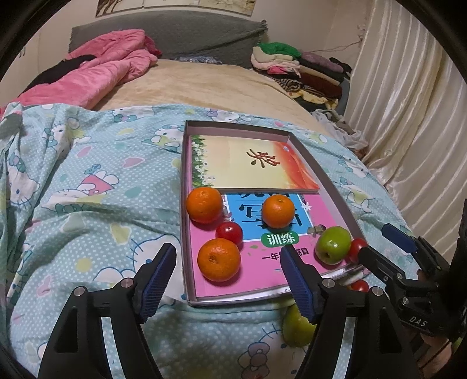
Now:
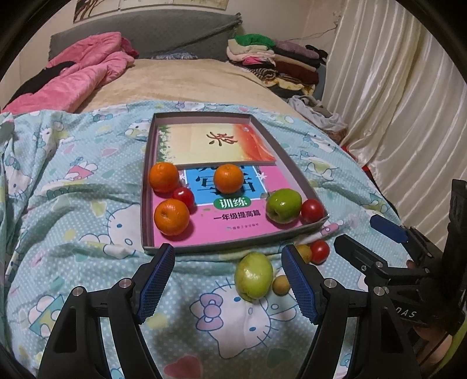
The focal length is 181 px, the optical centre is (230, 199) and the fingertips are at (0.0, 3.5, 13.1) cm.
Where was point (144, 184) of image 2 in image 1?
[182, 213]
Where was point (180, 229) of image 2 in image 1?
[230, 276]
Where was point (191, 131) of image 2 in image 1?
[228, 146]
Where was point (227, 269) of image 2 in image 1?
[276, 316]
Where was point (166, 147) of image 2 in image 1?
[203, 163]
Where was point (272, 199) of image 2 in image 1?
[325, 239]
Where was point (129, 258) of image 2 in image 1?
[169, 310]
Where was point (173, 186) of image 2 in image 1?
[216, 217]
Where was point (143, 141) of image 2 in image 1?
[173, 152]
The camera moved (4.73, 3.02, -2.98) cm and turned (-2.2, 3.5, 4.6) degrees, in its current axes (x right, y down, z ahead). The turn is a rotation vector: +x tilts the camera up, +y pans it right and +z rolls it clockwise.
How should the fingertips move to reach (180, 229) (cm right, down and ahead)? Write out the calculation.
In image 1: (230, 276)
Lens distortion: small
Corrected for the turn = (230, 276) rotated by (2.2, -3.5, -4.6) degrees = (225, 268)
Shift in x = 225 − 180 = 45 px
Pixels from centre = 225 − 230 = -5 px
Depth = (focal length × move right − pixels from centre × move ahead) ÷ shift = (181 × 4.73 − (-5) × (-2.98)) ÷ 45 = (856.13 − 14.9) ÷ 45 = 841.23 ÷ 45 = 18.7 cm
Right of the camera ≈ -5.3 cm
Down from the camera ≈ 3.2 cm
Offset = (right, down, depth) − fingertips = (-5.3, 3.2, 18.7) − (0.0, 3.5, 13.1) = (-5.3, -0.3, 5.6) cm
Would closing now pinch that exact spot? no
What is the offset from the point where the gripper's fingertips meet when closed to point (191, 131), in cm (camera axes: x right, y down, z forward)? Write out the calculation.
In image 1: (228, 146)
Lens distortion: too large to triangulate
Depth by eye ≈ 32.6 cm
Right of the camera ≈ -7.6 cm
Down from the camera ≈ -13.2 cm
Offset = (right, down, depth) − fingertips = (-7.6, -13.2, 32.6) − (0.0, 3.5, 13.1) = (-7.6, -16.7, 19.5) cm
Would closing now pinch that exact spot? no
